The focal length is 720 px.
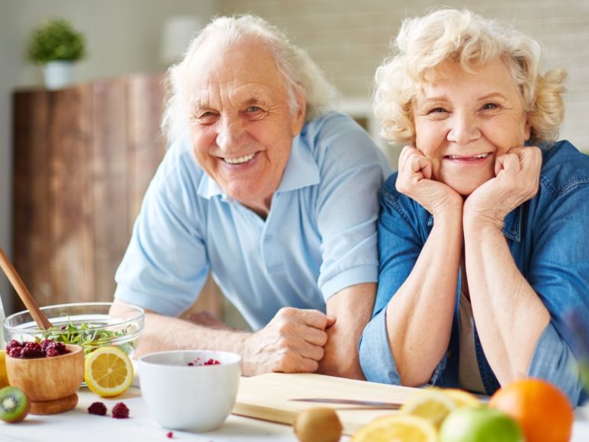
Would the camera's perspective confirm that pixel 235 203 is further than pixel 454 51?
Yes

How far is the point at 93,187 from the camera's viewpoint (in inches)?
137

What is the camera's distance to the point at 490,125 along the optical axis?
142 cm

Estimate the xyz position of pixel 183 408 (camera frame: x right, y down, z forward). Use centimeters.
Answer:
(-16, 26, 101)

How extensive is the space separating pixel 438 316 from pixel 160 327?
2.27 ft

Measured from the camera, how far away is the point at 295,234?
180 centimetres

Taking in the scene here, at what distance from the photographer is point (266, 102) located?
1688 millimetres

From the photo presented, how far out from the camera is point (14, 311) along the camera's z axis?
11.2 feet

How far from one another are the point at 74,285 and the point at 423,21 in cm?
253

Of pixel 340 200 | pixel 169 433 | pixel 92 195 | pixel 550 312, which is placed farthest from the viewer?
pixel 92 195

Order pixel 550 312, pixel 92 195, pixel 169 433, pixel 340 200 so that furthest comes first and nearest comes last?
pixel 92 195 > pixel 340 200 > pixel 550 312 > pixel 169 433

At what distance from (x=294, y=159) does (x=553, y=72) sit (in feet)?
2.10

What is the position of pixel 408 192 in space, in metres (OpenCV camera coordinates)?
(0.24, -0.06, 1.47)

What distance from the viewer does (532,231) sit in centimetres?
141

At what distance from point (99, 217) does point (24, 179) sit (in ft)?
1.30

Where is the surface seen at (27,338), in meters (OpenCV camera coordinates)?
(-0.47, 0.21, 1.27)

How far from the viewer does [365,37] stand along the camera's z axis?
5220 millimetres

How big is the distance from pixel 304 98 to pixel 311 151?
0.46 feet

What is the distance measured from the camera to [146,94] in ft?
11.0

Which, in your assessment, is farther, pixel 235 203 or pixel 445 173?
pixel 235 203

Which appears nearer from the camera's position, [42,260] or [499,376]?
[499,376]

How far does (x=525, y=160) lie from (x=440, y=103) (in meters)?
0.20

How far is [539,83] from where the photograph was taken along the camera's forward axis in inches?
58.7
